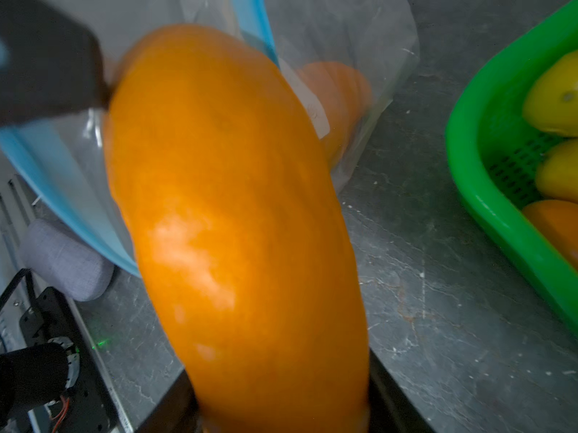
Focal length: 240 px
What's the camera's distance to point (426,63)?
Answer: Estimated at 257 mm.
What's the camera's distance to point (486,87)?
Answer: Estimated at 146 mm.
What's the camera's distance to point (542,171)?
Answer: Estimated at 180 mm.
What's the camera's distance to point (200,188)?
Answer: Estimated at 52 mm.
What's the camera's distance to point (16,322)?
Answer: Estimated at 347 mm.
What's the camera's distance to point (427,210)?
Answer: Estimated at 232 mm.
